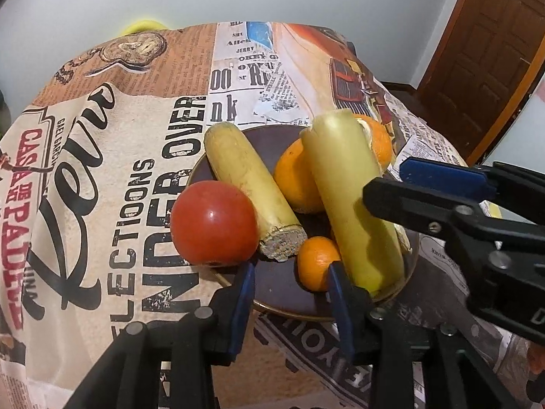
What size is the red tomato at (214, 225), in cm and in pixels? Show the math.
True size ≈ 4.3 cm
Edges: (214, 181), (214, 266)
Apparent size = 266 − 181 = 85 px
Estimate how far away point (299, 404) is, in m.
0.107
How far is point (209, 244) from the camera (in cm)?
10.6
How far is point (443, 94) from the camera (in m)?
1.547
